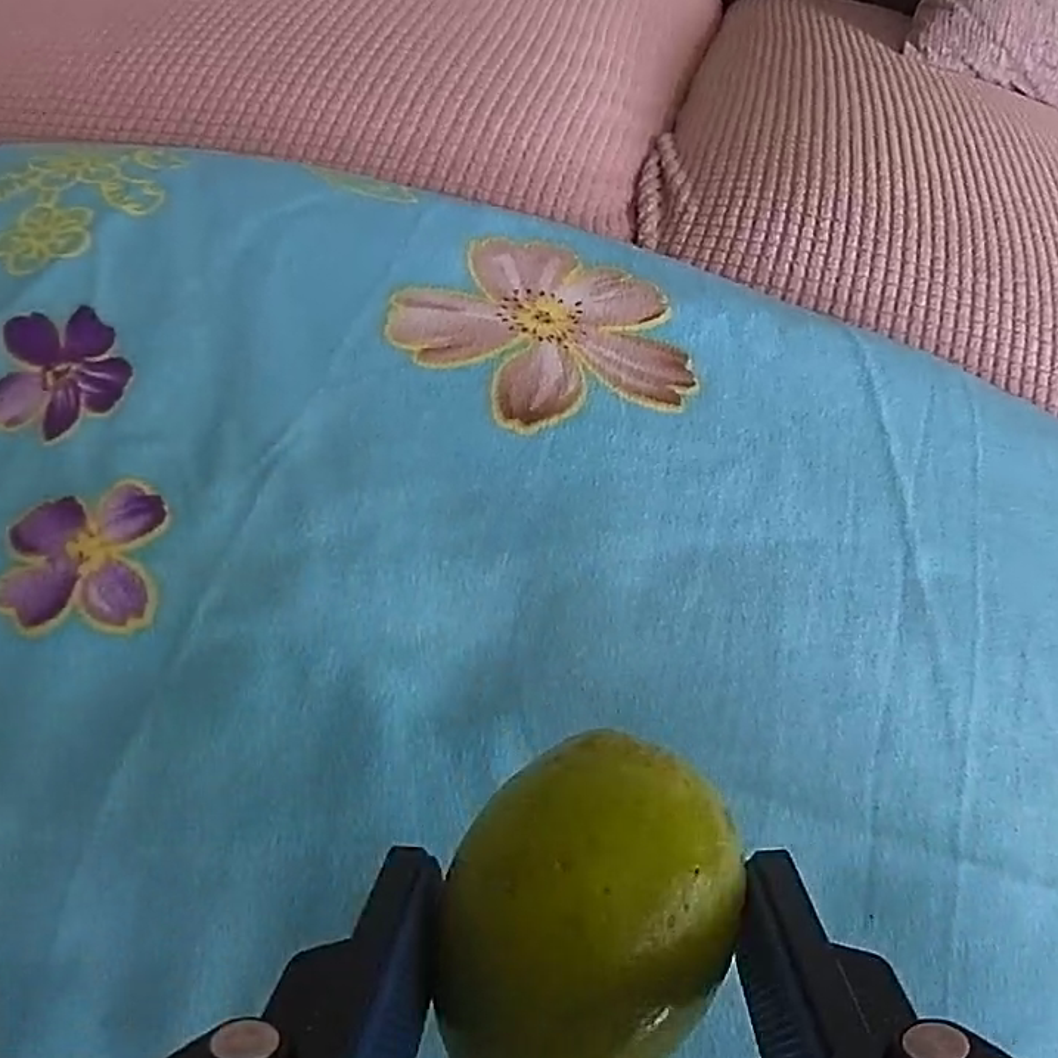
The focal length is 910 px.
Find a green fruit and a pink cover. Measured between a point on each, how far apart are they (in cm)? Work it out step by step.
Green fruit: pixel (590, 908), depth ≈ 10.0 cm
Pink cover: pixel (443, 49), depth ≈ 36.4 cm
Gap in the image plane ≈ 31.7 cm
Depth gap = 36.4 − 10.0 = 26.4 cm
Total distance = √(gap in the image plane² + depth gap²) = √(31.7² + 26.4²) = 41.3 cm
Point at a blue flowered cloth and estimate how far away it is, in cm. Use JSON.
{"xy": [99, 548], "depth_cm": 18.1}
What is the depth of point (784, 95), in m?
0.433
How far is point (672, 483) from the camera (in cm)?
22.9
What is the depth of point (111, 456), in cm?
19.4
